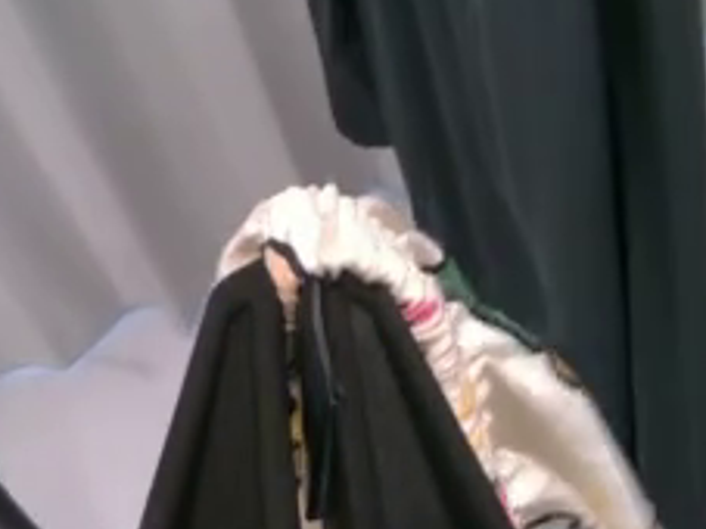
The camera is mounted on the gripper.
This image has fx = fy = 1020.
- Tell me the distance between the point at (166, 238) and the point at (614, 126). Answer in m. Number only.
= 0.95
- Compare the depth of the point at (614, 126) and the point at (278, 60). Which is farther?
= point at (278, 60)
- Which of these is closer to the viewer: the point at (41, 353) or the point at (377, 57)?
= point at (377, 57)
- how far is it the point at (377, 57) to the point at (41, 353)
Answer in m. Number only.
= 0.88
